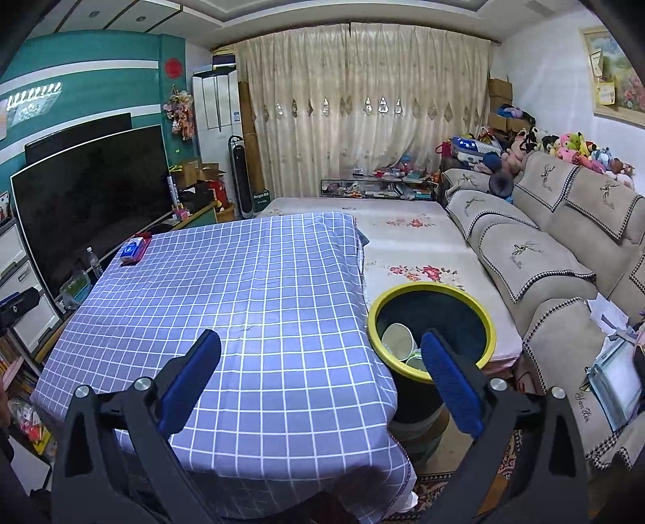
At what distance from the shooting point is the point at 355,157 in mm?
2730

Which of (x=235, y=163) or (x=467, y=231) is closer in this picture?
(x=467, y=231)

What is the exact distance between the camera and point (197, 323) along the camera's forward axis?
1.126 ft

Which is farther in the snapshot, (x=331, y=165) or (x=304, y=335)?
(x=331, y=165)

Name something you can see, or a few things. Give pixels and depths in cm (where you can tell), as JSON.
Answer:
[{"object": "paper cup", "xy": [397, 341], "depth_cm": 45.5}, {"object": "sofa", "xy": [564, 242]}, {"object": "yellow-rimmed trash bin", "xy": [431, 319], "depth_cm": 47.6}]

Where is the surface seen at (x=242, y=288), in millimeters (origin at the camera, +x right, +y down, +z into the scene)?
(-136, 42, 415)

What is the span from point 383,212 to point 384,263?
0.869m

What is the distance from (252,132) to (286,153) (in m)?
0.502

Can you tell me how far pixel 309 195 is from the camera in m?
2.996

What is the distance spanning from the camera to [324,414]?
0.224 m

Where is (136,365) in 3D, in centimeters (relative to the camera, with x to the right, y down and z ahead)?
(-26.7, 14.7, 26.5)

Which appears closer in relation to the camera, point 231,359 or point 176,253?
point 231,359

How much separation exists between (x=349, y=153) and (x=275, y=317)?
2.773 meters

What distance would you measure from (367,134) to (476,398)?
2965mm

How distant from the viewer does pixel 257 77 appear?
7.496 ft

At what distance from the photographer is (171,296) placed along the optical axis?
1.315ft

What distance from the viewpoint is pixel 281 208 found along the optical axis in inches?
93.73

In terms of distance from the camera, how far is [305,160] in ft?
9.145
